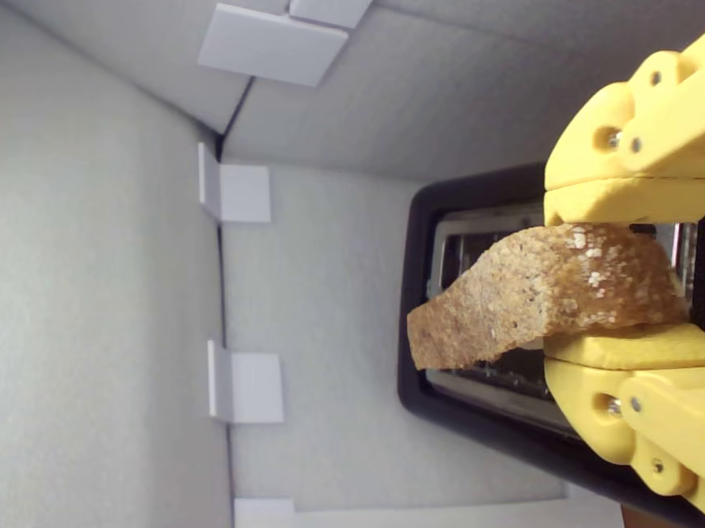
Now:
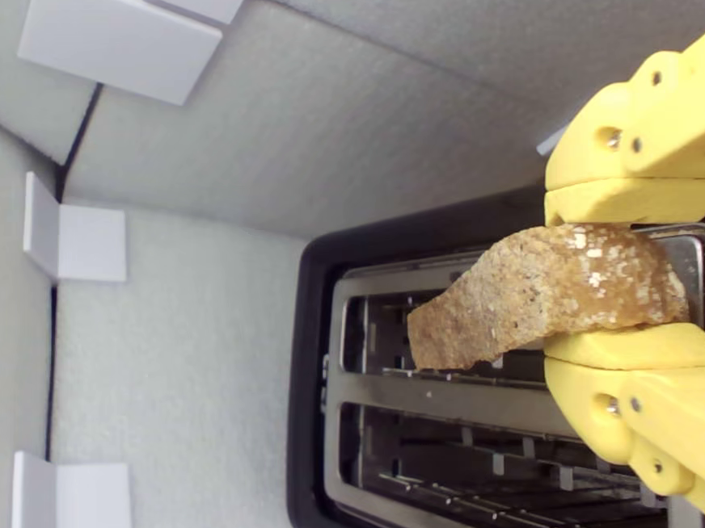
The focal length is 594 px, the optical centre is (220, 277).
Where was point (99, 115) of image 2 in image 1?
[252, 97]
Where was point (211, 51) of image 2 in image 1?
[339, 47]
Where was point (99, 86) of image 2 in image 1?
[252, 78]
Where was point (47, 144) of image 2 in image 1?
[212, 121]
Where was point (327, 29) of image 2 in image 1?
[433, 24]
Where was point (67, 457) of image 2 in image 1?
[237, 347]
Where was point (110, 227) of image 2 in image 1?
[258, 180]
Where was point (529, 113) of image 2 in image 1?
[617, 72]
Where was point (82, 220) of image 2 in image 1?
[237, 175]
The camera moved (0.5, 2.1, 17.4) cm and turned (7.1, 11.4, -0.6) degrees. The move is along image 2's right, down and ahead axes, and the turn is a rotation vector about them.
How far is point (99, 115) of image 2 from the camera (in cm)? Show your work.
In image 1: (252, 97)
Lens distortion: small
Corrected for the turn = (252, 97) rotated by (-7.1, -11.4, 0.6) degrees = (135, 174)
Parallax in y = 174 − 115 = 59 px
Pixels from centre = 174 − 277 = -103 px
Depth = (focal length × move down − pixels from centre × move ahead) ÷ parallax = (594 × 2.1 − (-103) × 17.4) ÷ 59 = (1247.4 − (-1792.2)) ÷ 59 = 3039.6 ÷ 59 = 51.5 cm
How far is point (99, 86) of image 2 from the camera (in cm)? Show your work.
In image 1: (252, 78)
Lens distortion: small
Corrected for the turn = (252, 78) rotated by (-7.1, -11.4, 0.6) degrees = (136, 156)
Parallax in y = 156 − 86 = 70 px
Pixels from centre = 156 − 277 = -121 px
Depth = (focal length × move down − pixels from centre × move ahead) ÷ parallax = (594 × 2.1 − (-121) × 17.4) ÷ 70 = (1247.4 − (-2105.4)) ÷ 70 = 3352.8 ÷ 70 = 47.9 cm
